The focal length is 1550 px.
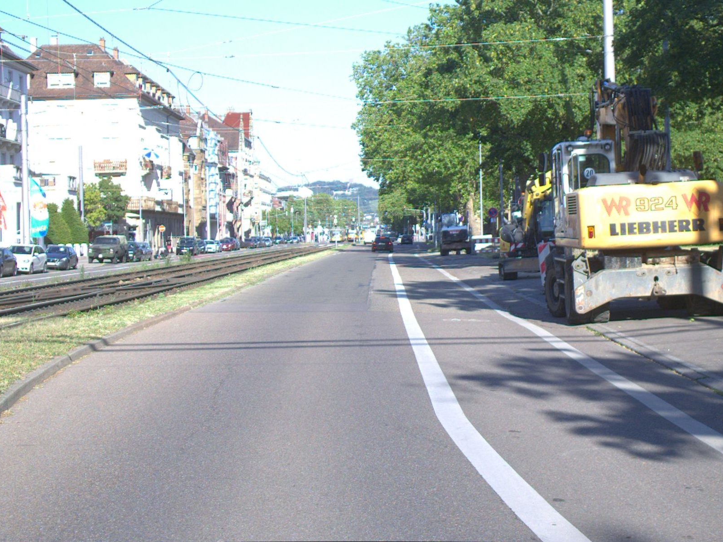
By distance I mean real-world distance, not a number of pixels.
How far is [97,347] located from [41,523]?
12614 mm

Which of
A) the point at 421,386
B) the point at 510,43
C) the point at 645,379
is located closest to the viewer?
the point at 421,386

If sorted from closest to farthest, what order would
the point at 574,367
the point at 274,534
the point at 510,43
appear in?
the point at 274,534 → the point at 574,367 → the point at 510,43

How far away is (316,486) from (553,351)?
12103mm

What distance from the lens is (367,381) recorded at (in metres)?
17.0

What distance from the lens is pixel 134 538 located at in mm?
8072

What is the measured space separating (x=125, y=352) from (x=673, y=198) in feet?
31.6

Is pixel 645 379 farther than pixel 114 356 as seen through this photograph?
No

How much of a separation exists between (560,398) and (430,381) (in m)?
2.00

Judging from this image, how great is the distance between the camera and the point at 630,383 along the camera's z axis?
1711 centimetres

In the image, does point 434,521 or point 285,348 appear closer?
point 434,521

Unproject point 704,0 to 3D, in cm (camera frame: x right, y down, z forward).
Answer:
(674, -528, 3049)

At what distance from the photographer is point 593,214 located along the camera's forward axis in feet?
83.9

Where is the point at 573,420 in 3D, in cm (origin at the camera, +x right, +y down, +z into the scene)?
(185, 130, 1358)

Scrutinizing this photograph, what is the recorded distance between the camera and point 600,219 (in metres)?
25.5

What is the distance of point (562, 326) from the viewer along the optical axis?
26.6 m

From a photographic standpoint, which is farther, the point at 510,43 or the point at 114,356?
the point at 510,43

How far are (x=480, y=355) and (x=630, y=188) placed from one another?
616 centimetres

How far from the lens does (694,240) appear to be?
25376 mm

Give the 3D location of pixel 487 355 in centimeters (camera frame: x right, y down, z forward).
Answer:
(166, 111, 2047)

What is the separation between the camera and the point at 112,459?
11047 millimetres

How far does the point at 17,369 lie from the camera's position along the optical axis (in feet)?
55.6

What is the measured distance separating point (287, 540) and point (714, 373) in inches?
423
